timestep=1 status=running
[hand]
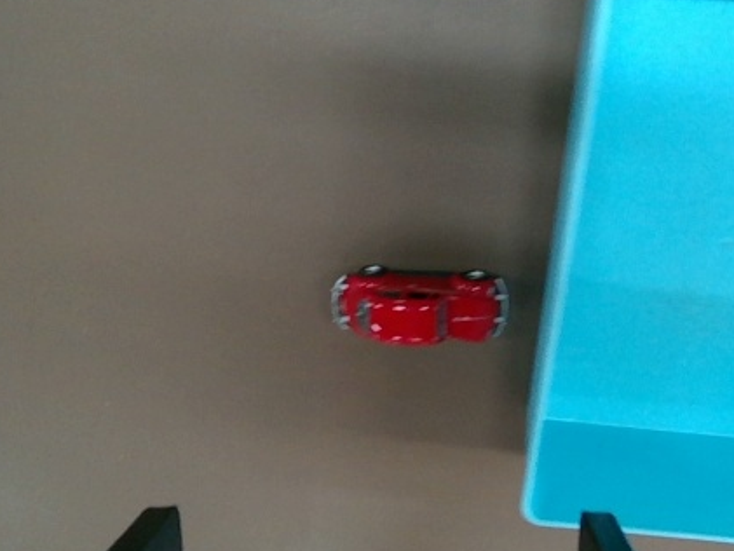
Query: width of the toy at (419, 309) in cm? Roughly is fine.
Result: 5
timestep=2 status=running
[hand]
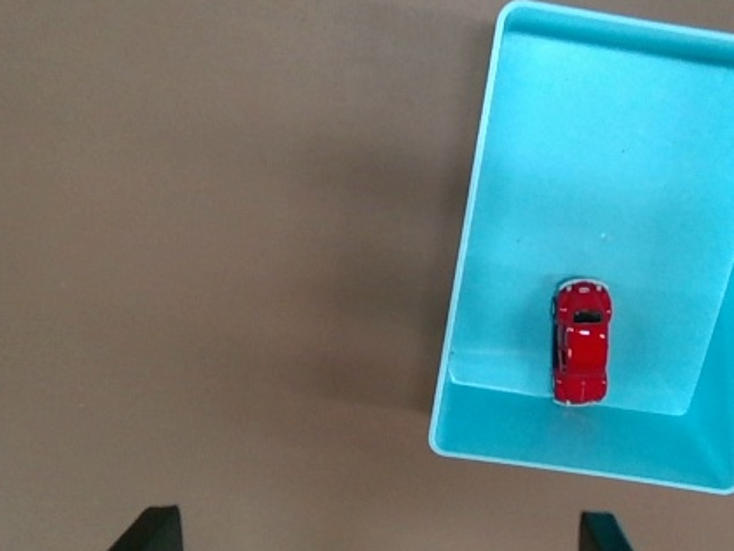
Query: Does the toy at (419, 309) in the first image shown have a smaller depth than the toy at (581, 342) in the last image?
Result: yes
